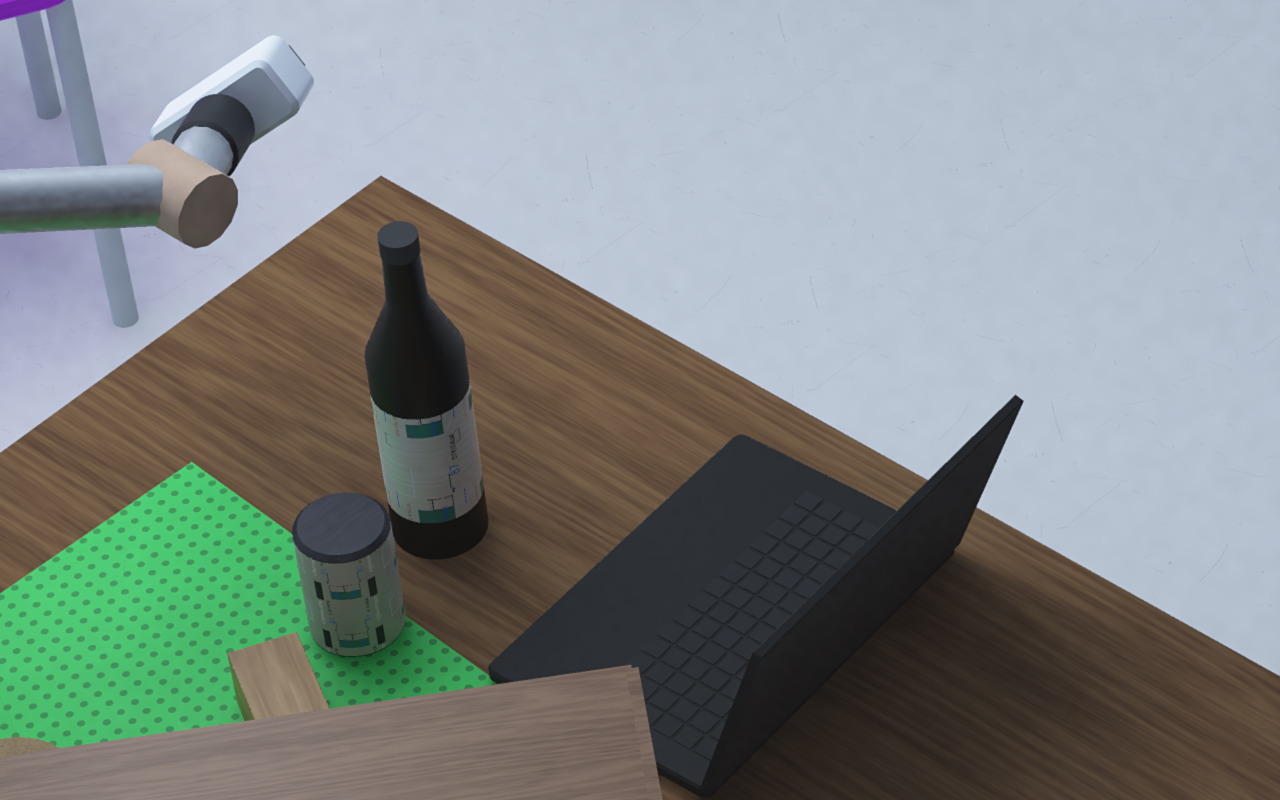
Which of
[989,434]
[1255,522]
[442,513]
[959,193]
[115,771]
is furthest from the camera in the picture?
[959,193]

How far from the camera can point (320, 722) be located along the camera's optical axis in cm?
268.5

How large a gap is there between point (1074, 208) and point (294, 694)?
1.586m

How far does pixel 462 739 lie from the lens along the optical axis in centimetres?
266.5

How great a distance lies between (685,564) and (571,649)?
12.0 centimetres

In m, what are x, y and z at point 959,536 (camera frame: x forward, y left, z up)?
(3.042, -0.243, -0.104)

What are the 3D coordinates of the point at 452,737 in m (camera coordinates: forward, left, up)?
(2.667, 0.125, -0.225)

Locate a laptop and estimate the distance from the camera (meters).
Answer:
(742,587), 3.038 meters

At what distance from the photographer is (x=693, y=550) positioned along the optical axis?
3072mm

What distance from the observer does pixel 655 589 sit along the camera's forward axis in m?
3.044

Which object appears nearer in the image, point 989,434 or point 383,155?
point 989,434

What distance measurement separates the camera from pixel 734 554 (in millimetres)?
3065

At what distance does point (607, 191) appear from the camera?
171.51 inches

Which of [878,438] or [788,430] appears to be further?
[878,438]

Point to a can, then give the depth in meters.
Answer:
[349,574], 2.965 meters

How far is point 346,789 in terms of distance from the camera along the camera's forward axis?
8.661 feet

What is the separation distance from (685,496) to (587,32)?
60.40 inches

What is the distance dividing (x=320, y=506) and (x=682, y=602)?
0.932 ft

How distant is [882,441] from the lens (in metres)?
4.040
